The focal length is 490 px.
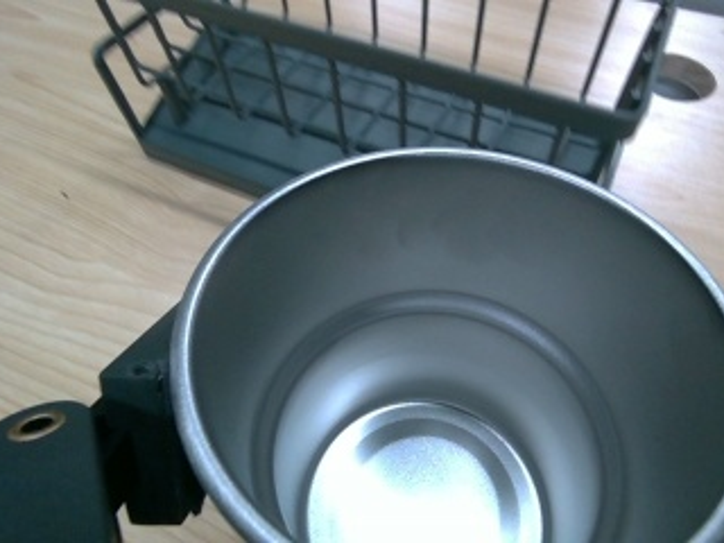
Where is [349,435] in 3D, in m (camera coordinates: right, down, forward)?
(-0.003, 0.038, 0.116)

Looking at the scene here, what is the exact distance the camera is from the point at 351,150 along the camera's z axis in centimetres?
23.9

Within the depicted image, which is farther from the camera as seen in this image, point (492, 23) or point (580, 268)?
point (492, 23)

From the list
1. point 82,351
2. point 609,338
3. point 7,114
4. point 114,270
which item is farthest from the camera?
point 7,114

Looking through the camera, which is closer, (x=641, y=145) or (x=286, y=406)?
(x=286, y=406)

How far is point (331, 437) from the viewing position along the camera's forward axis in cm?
11.3

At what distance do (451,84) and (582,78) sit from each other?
196mm

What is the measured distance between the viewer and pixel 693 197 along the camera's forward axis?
240mm

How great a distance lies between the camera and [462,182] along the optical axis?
88mm

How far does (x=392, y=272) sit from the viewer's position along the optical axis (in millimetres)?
98

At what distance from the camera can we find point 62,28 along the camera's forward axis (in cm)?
36.1

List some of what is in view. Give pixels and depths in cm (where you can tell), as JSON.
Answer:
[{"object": "empty basket", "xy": [381, 78]}, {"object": "shiny metal cup", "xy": [460, 340], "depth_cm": 10.8}]

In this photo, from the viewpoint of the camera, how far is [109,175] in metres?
0.277

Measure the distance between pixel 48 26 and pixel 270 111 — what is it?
0.220 meters

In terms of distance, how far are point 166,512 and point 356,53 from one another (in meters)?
0.145

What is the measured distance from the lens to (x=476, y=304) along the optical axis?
101mm

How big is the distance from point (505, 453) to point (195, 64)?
25.6 centimetres

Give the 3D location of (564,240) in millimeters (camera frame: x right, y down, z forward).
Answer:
(36, -5, 85)
